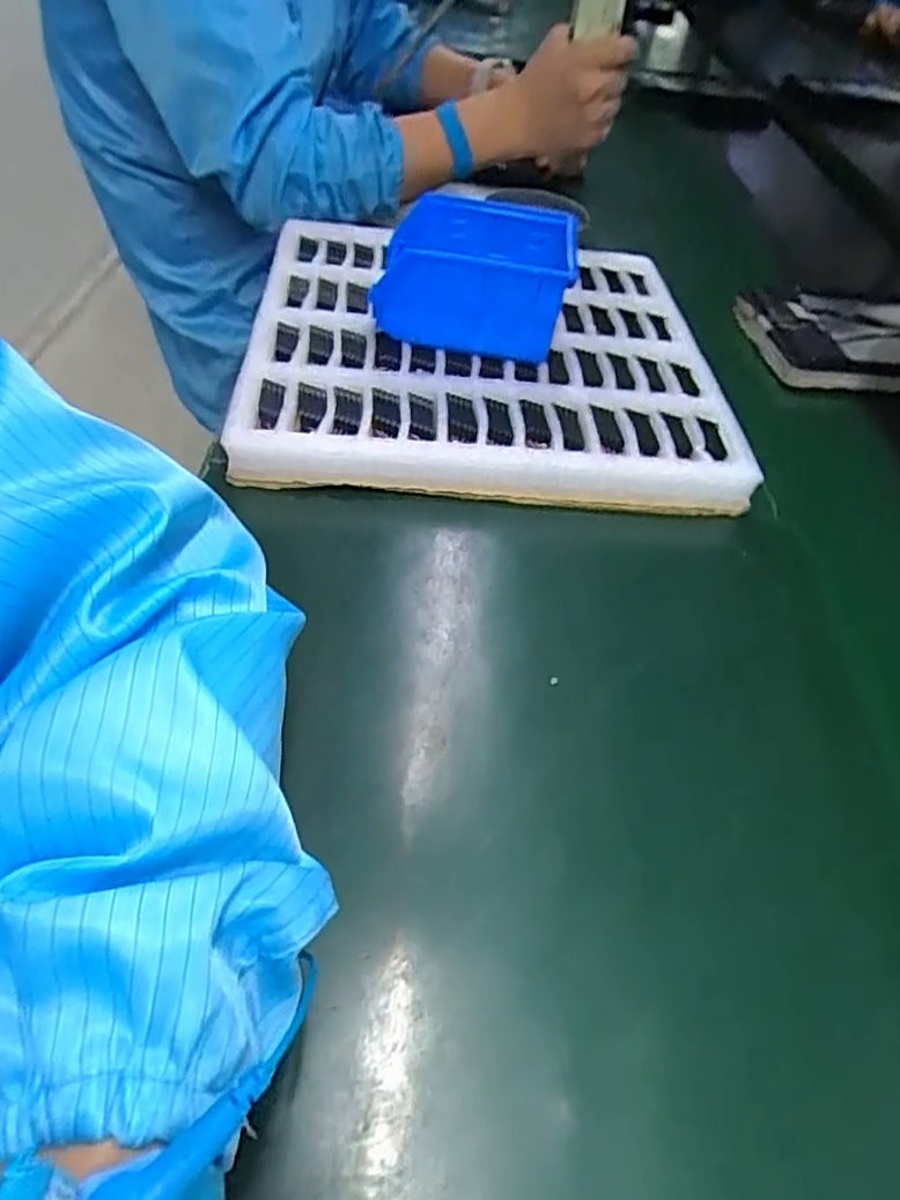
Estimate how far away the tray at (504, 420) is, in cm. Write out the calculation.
Edge pixels: (223, 429), (759, 466)
True size ≈ 40.8 cm
Size in the image = √((759 − 223)² + (466 − 429)²) = 537 px
Focal length ≈ 710 px
Depth = focal length × true size / size in the image = 710 × 40.8 / 537 = 53.9 cm
